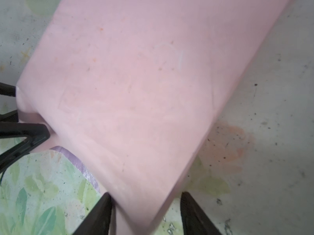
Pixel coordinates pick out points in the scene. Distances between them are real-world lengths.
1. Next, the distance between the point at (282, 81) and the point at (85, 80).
It's about 167 mm.
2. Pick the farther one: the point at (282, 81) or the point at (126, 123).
The point at (282, 81) is farther.
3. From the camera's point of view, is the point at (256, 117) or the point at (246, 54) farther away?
The point at (256, 117) is further away.
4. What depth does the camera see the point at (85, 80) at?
Estimated at 82 mm.
